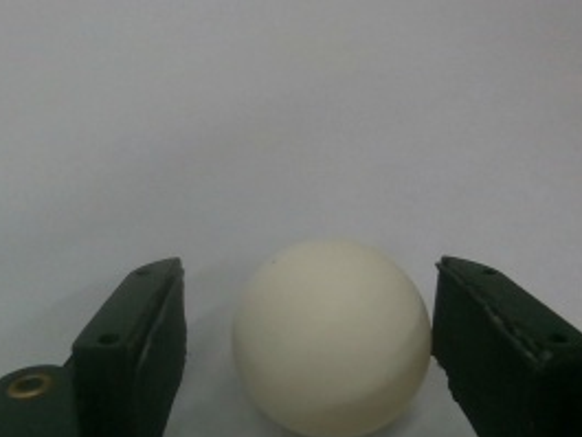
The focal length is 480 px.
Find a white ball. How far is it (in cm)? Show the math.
Pixel: (332, 328)
Edges: (233, 340), (429, 340)
Size in the image = 429 - 233 = 196 px
Physical size ≈ 3.5 cm
Distance from the camera = focal length × physical size / size in the image = 480 × 3.5 / 196 = 8.6 cm
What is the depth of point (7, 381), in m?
0.064
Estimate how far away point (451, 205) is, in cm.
15.0
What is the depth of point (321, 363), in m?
0.083
